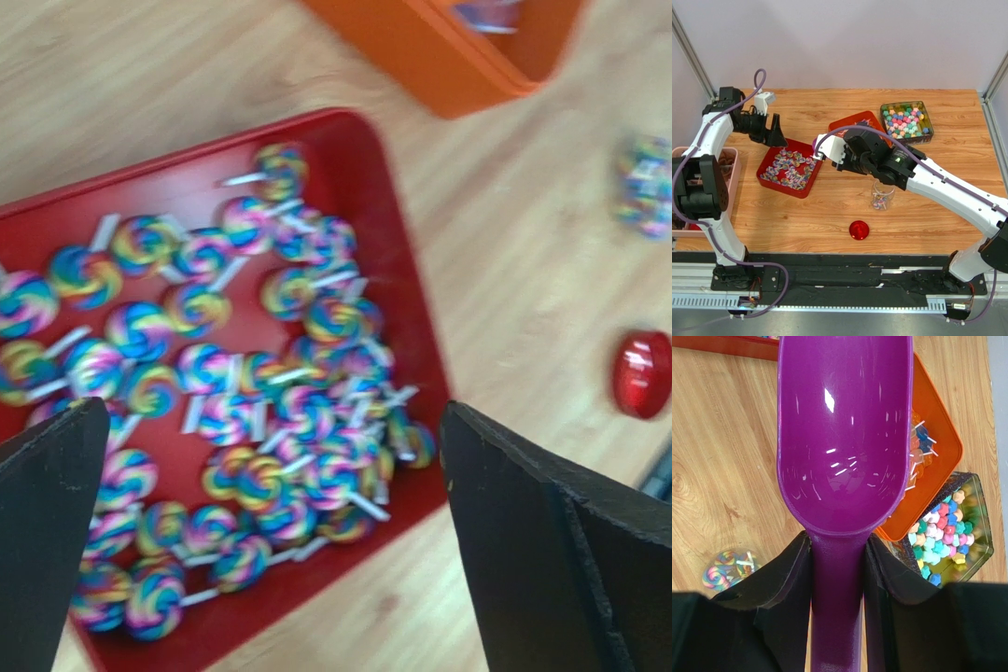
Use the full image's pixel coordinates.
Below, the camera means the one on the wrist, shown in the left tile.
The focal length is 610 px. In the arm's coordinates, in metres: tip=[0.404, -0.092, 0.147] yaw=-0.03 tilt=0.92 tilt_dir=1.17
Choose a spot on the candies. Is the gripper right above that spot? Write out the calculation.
Candies: pixel (230, 378)
Spot straight below the gripper: (151, 373)
Gap right in the image ≈ 0.038 m
Gap up in the image ≈ -0.004 m
Image right, in the arm's axes = (cos(yaw), sin(yaw)) = (cos(-0.03), sin(-0.03)) = (1.000, -0.030)
Image up, in the arm's axes = (-sin(yaw), cos(yaw)) = (0.030, 1.000)
Move = gap right * image right + gap up * image up = 0.038 * (1.000, -0.030) + (-0.004) * (0.030, 1.000) = (0.038, -0.005) m
Target = tip + move = (0.404, -0.092) + (0.038, -0.005) = (0.442, -0.097) m
Length of the move = sqrt(0.038^2 + (-0.005)^2) = 0.038 m
Lined up (within 0.02 m)? 0.038 >= 0.02, so no
